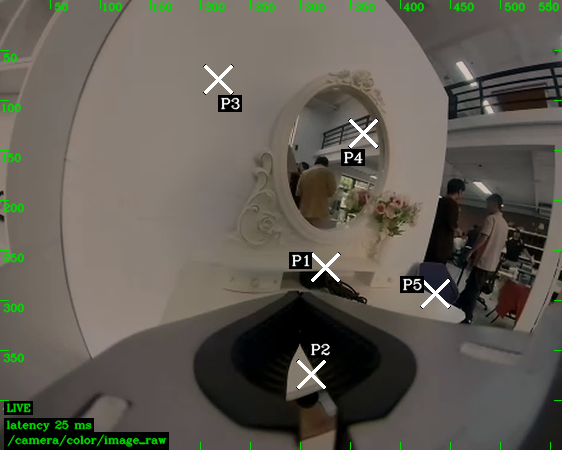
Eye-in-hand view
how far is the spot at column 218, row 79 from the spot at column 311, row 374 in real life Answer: About 80.5 cm
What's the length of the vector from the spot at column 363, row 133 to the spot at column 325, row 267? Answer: About 58.5 cm
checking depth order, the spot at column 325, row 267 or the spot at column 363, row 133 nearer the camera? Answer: The spot at column 325, row 267
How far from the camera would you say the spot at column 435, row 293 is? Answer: About 90.2 cm
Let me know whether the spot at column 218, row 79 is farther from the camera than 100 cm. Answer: No
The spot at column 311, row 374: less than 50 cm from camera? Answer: Yes
